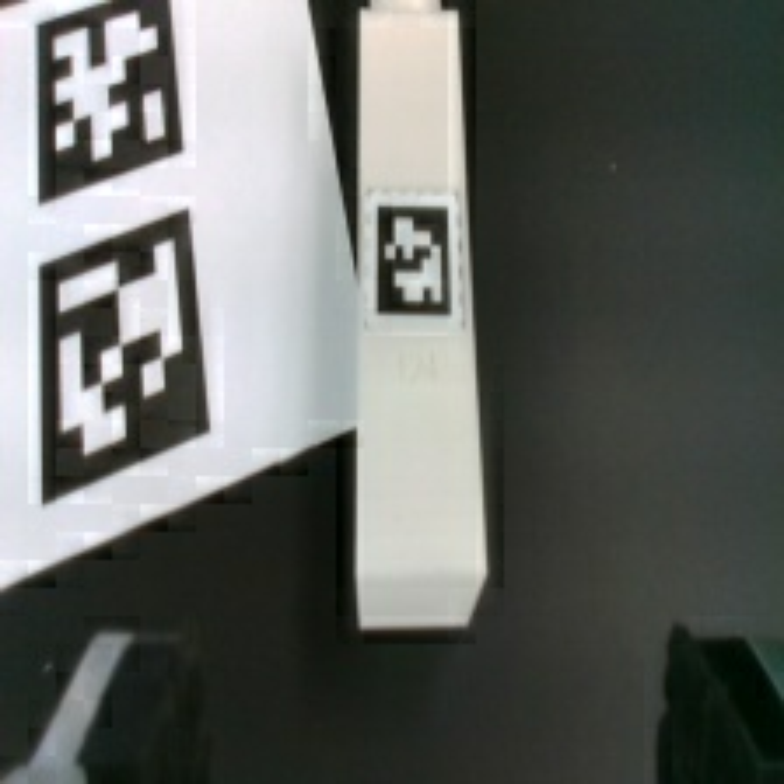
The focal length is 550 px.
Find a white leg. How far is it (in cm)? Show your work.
Pixel: (414, 334)
Edges: (365, 316), (470, 316)
Size in the image = 470 - 365 = 105 px
True size ~ 2.8 cm
Depth = focal length * true size / size in the image = 550 * 2.8 / 105 = 14.7 cm
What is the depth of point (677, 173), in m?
0.20
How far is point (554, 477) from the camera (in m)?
0.17
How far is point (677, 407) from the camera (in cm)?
17.3
